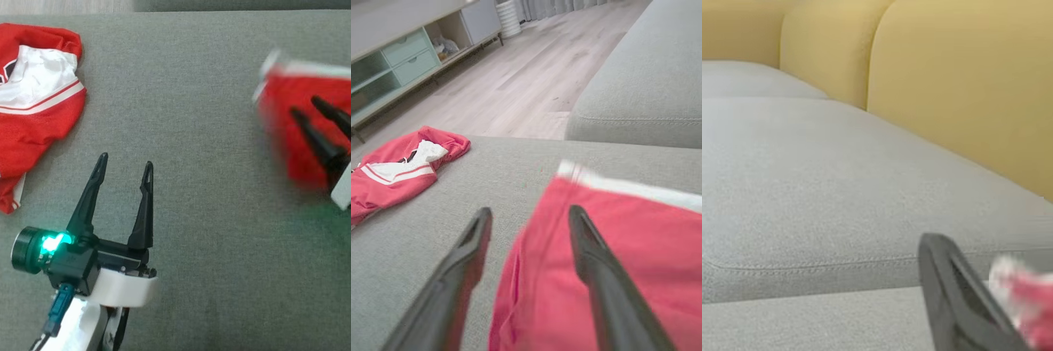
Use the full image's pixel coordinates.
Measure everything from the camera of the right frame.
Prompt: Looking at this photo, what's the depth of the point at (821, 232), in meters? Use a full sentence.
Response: The point at (821, 232) is at a depth of 0.647 meters.

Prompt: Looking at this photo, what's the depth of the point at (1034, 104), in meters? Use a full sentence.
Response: The point at (1034, 104) appears at a camera distance of 0.986 meters.

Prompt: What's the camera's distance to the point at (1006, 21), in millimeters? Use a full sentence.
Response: Along the camera's viewing axis, the point at (1006, 21) is 1085 millimeters out.

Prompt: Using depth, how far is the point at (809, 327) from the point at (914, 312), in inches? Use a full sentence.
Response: Going straight from the point at (809, 327) to the point at (914, 312) covers 3.2 inches.

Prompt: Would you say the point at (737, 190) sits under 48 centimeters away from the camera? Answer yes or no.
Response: no

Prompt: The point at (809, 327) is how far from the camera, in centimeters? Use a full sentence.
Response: Measured from the camera, the point at (809, 327) is 39.2 centimeters away.

